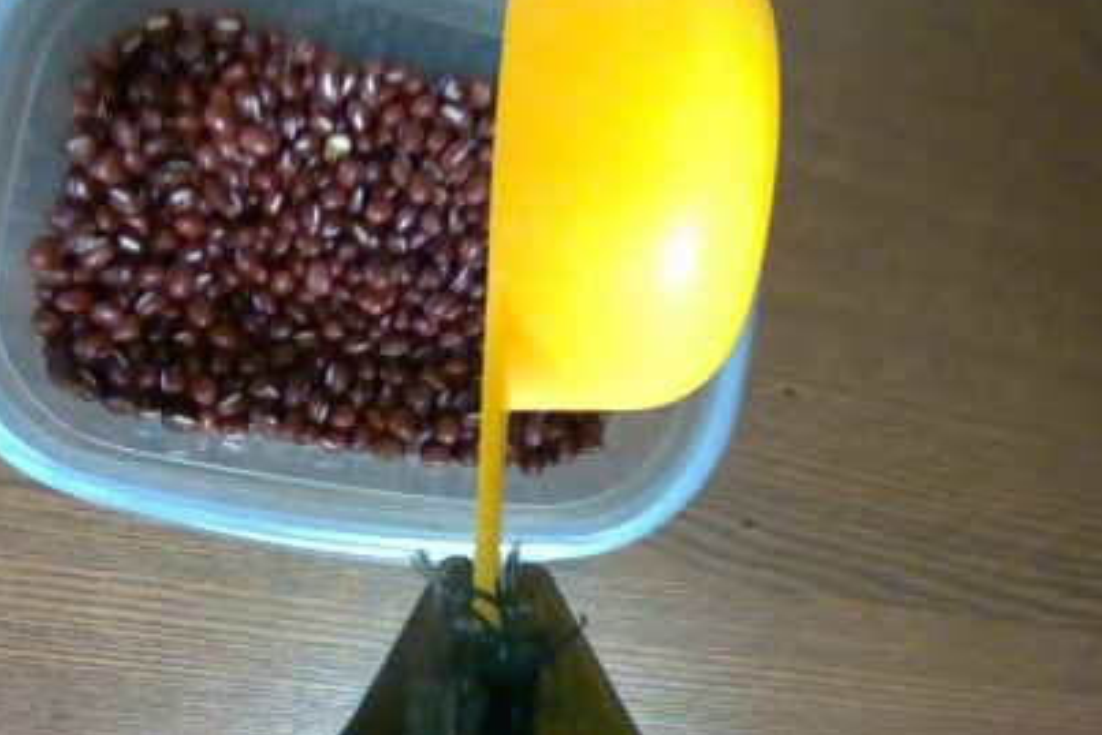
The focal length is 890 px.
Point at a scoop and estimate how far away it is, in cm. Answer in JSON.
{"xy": [635, 135], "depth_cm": 10.0}
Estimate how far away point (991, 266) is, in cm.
30.0
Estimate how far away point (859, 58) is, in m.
0.289
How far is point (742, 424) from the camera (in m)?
0.273
